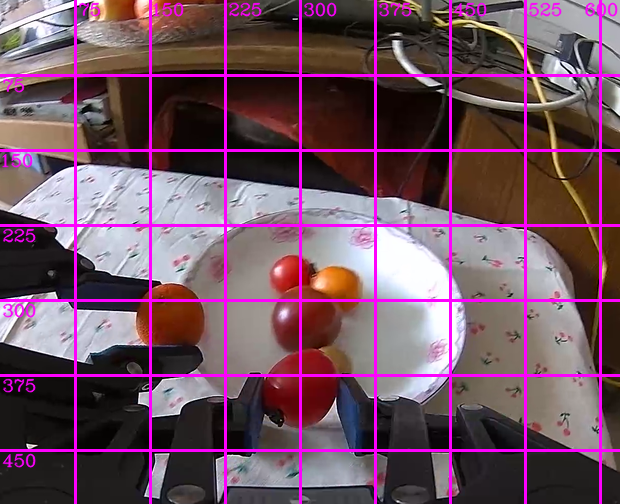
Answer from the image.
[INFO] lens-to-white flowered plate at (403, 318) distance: 9.7 inches.
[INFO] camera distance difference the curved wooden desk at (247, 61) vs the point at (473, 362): 3.7 inches.
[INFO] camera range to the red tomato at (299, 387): 5.1 inches.
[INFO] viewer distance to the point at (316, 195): 14.1 inches.
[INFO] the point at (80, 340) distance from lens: 8.9 inches.
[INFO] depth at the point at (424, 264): 10.3 inches.
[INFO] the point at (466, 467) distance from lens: 2.6 inches.
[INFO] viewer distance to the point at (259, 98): 17.0 inches.
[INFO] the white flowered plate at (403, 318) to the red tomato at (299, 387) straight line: 5.3 inches.
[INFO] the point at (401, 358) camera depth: 8.7 inches.
